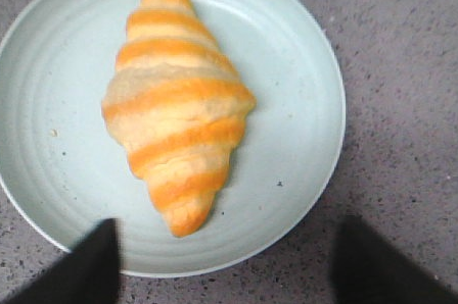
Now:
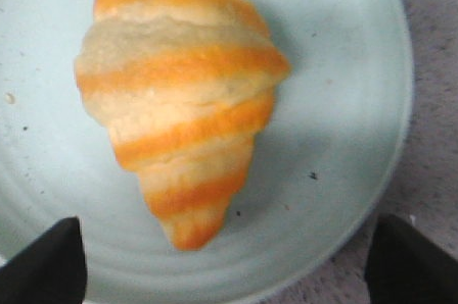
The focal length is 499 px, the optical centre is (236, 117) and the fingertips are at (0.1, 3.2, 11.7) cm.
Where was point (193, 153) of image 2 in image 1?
[184, 155]
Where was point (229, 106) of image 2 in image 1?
[209, 121]
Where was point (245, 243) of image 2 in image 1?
[227, 233]
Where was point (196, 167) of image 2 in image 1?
[186, 166]
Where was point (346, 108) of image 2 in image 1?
[302, 134]
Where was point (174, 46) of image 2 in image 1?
[169, 80]
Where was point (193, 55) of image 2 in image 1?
[182, 85]
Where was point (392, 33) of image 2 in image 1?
[332, 77]
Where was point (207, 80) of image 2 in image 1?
[192, 101]
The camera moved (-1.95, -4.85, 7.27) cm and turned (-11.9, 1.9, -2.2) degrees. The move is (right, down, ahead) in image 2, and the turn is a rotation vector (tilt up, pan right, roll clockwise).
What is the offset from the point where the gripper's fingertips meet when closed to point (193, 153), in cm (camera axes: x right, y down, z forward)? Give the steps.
In image 1: (184, 155)
Lens distortion: small
With the camera's turn undone = (184, 155) rotated by (11.9, -1.9, 2.2) degrees = (167, 48)
Parallax in y = 48 - 153 = -105 px
Pixels from centre = 48 - 117 = -69 px
Depth = (focal length × move down - pixels from centre × move ahead) / parallax = (499 × (-4.85) - (-69) × 7.27) / (-105) = (-2420.15 - (-501.63)) / (-105) = -1918.52 / (-105) = 18.3 cm
Right of the camera = (x - centre x) × depth / focal length = (193 - 236) × 18.3 / 499 = -1.6 cm
Down from the camera = (y - centre y) × depth / focal length = (153 - 117) × 18.3 / 499 = 1.3 cm
Offset = (right, down, depth) - fingertips = (-1.6, 1.3, 18.3) - (0.1, 3.2, 11.7) = (-1.7, -1.9, 6.6) cm
Is that point where the fingertips would close? no
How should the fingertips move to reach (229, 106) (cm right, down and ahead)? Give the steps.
In image 1: (209, 121)
Lens distortion: small
With the camera's turn undone = (209, 121) rotated by (11.9, -1.9, 2.2) degrees = (193, 15)
Parallax in y = 15 - 106 = -91 px
Pixels from centre = 15 - 117 = -102 px
Depth = (focal length × move down - pixels from centre × move ahead) / parallax = (499 × (-4.85) - (-102) × 7.27) / (-91) = (-2420.15 - (-741.54)) / (-91) = -1678.61 / (-91) = 18.4 cm
Right of the camera = (x - centre x) × depth / focal length = (229 - 236) × 18.4 / 499 = -0.3 cm
Down from the camera = (y - centre y) × depth / focal length = (106 - 117) × 18.4 / 499 = -0.4 cm
Offset = (right, down, depth) - fingertips = (-0.3, -0.4, 18.4) - (0.1, 3.2, 11.7) = (-0.4, -3.6, 6.7) cm
Is that point where the fingertips would close? no
